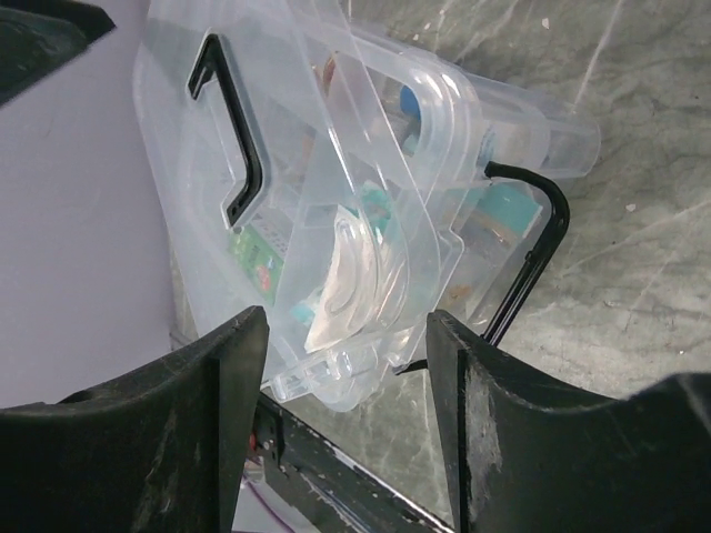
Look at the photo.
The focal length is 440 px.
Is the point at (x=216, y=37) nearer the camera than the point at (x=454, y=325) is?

no

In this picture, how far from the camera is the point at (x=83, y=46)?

around 20.6 centimeters

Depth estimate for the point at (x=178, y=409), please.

around 6.8 centimeters

